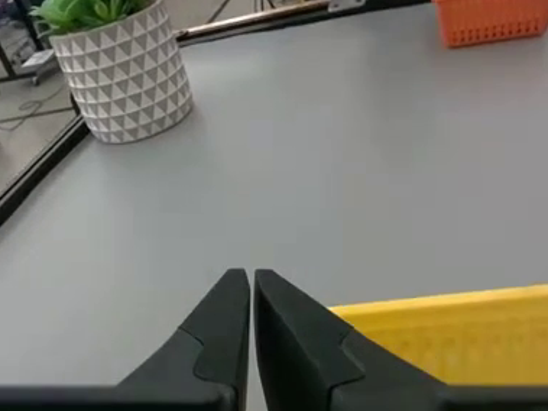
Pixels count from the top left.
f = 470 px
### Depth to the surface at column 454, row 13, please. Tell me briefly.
Depth: 50.4 cm.

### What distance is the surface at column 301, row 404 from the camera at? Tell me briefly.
Looks like 7.1 cm.

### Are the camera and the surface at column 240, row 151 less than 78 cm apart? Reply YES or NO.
YES

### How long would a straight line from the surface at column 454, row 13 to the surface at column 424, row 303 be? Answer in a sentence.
It's about 41.7 cm.

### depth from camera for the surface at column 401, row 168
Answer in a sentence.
The surface at column 401, row 168 sits about 36.0 cm away.

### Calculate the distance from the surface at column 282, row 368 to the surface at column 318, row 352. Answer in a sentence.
They're about 1.4 cm apart.

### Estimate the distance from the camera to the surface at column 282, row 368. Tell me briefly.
Estimated at 8.0 cm.

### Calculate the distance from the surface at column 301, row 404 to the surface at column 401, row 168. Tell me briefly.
Approximately 30.7 cm.

